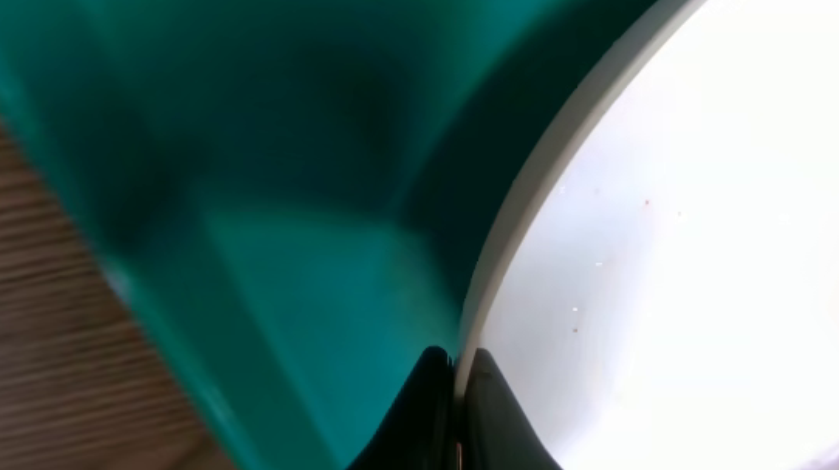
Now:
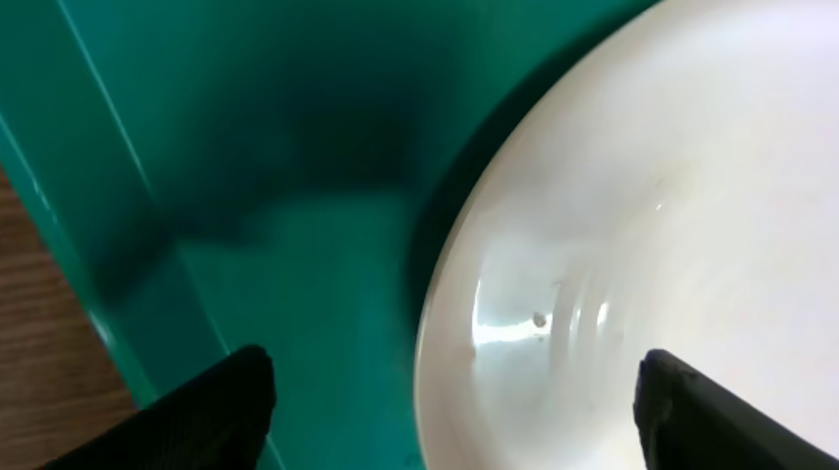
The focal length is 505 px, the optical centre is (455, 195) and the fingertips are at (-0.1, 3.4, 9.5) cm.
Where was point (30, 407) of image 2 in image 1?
[30, 342]
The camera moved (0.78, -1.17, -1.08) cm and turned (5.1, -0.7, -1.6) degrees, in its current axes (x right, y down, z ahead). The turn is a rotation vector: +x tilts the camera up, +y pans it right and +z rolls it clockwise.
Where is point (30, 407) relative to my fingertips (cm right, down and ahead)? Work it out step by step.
Match in image 1: (30, 342)
Lens distortion: small
Corrected for the turn = (30, 342) rotated by (-5.1, 0.7, 1.6) degrees = (24, 378)
Shift in y = 378 - 407 = -29 px
Pixels from centre = 378 - 195 = 183 px
Depth = (focal length · move down - pixels from centre · move ahead) / shift = (505 · (-1.17) - 183 · (-1.08)) / (-29) = (-590.85 - (-197.64)) / (-29) = -393.21 / (-29) = 13.6 cm
Right of the camera ≈ -11.6 cm
Down from the camera ≈ 5.8 cm
Offset = (right, down, depth) - fingertips = (-11.6, 5.8, 13.6) - (-0.1, 3.4, 9.5) = (-11.5, 2.4, 4.1) cm
Between the fingers? no
